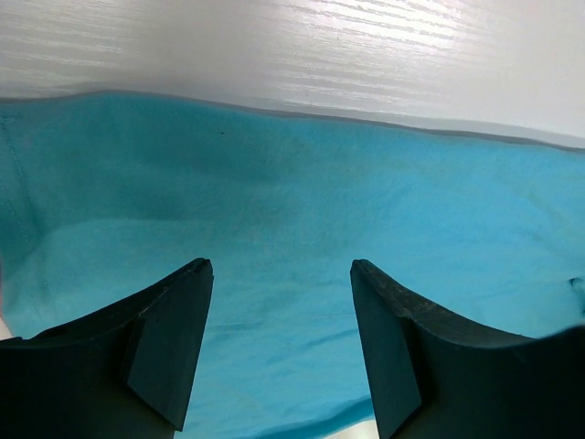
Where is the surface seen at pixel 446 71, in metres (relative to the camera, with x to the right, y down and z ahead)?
(0.070, -0.070, 0.163)

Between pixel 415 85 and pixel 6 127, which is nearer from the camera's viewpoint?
pixel 6 127

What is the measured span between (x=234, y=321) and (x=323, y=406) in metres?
0.150

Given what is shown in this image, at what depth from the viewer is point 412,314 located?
85 mm

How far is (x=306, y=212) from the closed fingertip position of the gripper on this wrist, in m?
0.045

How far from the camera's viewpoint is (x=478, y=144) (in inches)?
7.36

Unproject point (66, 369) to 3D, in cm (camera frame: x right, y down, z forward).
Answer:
(-3.6, 2.3, 5.5)

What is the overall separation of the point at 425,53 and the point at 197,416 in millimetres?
282

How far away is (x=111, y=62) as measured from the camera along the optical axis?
0.126 metres

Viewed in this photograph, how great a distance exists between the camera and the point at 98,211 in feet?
0.511

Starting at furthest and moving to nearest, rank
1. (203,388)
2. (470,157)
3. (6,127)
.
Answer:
(203,388)
(470,157)
(6,127)

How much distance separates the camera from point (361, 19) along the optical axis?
0.140 m

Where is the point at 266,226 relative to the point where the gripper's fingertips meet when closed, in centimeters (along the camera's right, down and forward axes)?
(-0.9, -1.5, 3.6)

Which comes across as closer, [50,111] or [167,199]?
[50,111]

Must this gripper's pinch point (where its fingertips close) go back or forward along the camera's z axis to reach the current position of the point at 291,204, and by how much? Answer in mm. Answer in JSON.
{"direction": "forward", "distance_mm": 32}

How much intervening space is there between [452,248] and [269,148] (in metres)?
0.144

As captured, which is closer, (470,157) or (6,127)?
(6,127)

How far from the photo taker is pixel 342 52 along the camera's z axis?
0.477 ft

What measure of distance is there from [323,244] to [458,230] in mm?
90

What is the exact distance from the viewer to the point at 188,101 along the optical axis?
140 mm

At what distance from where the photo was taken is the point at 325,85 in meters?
0.151

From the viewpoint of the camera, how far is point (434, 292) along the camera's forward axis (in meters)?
0.257

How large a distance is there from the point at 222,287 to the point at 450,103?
0.153 metres

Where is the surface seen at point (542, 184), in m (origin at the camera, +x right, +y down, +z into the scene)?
(0.152, -0.025, 0.218)

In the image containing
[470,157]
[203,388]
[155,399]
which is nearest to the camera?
[155,399]

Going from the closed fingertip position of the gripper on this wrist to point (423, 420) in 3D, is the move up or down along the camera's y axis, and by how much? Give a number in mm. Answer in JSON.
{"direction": "down", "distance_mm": 23}

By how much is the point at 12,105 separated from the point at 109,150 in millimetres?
33
